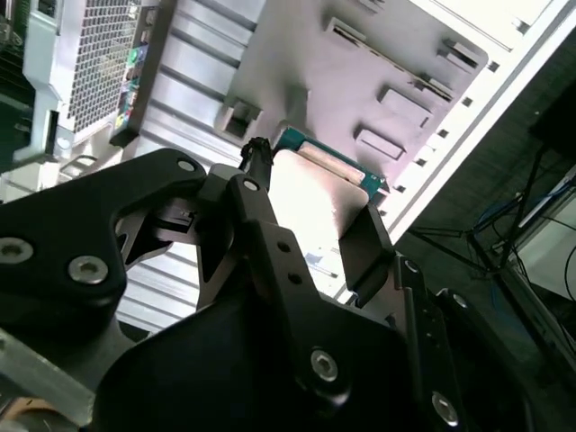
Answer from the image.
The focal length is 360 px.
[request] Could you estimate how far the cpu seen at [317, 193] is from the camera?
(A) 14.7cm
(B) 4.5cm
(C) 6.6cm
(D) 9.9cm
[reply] (A) 14.7cm
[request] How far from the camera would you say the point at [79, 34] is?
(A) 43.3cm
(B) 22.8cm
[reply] (B) 22.8cm
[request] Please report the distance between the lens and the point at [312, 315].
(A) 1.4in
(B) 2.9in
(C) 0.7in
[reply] (B) 2.9in
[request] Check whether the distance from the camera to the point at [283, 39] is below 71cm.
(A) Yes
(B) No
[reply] (A) Yes
